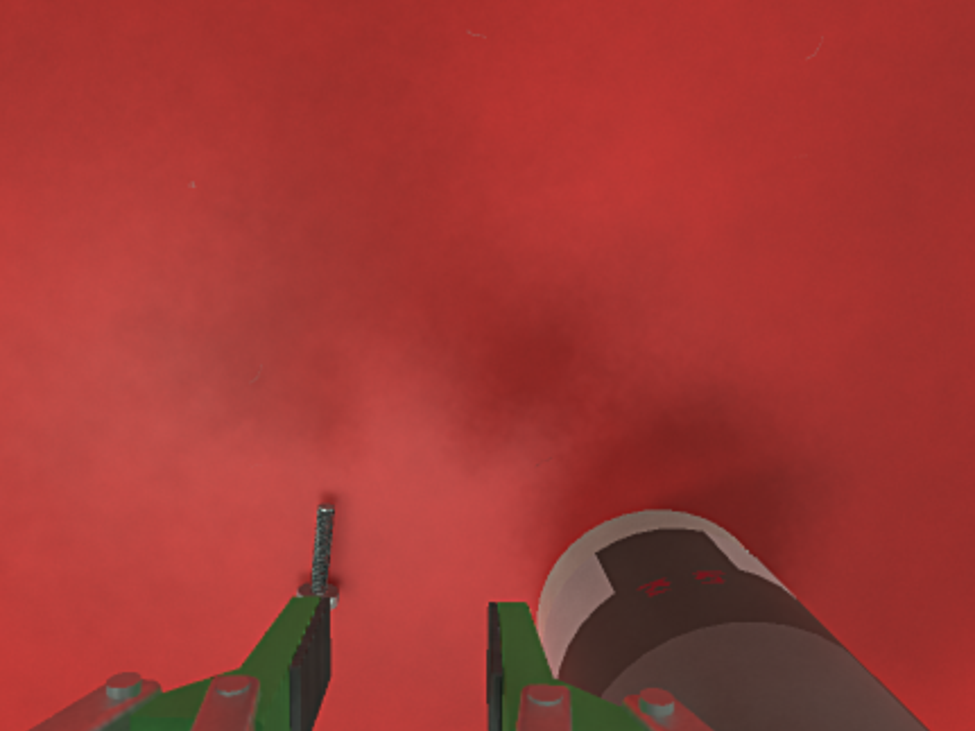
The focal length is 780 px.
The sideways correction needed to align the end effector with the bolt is 3.0 centimeters left.
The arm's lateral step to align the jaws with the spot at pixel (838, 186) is 10.7 centimeters right.
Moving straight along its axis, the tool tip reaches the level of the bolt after 7.0 centimeters.
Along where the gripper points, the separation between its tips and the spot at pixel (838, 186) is 7.8 centimeters.
